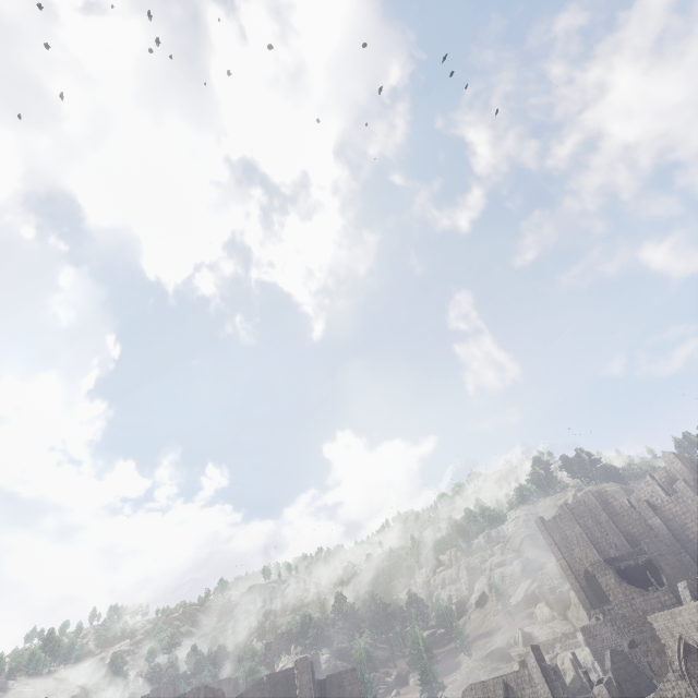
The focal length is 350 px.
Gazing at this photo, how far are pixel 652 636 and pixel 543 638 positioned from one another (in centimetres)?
4106

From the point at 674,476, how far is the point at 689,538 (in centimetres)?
1197

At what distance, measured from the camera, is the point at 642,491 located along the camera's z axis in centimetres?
5153

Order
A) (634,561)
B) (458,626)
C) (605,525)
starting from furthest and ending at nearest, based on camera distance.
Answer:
(458,626) > (605,525) > (634,561)

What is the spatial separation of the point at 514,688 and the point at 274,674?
91.5 feet

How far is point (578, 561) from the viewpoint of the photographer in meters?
48.9

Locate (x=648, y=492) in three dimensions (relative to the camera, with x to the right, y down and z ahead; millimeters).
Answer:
(43722, 20945, 50969)

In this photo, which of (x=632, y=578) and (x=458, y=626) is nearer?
(x=632, y=578)

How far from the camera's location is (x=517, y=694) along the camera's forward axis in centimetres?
3397

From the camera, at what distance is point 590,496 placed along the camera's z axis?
4872 cm

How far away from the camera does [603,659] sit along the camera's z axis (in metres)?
41.5

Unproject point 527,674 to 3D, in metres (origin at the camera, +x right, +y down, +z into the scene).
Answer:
(17.13, 31.28, 33.53)

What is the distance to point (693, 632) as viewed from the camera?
79.8 feet

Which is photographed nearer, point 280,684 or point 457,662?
point 280,684

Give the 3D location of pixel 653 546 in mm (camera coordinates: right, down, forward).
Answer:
(32672, 21216, 37406)

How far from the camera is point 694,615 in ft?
79.6

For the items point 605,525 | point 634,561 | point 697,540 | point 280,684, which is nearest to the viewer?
point 634,561

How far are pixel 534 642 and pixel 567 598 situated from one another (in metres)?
10.2

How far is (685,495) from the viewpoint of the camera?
40344 mm

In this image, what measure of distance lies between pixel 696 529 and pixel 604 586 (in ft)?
41.7

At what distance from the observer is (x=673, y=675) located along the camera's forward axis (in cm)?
2512

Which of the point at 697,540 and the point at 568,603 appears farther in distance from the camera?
the point at 568,603

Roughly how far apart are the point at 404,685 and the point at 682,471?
2963 inches
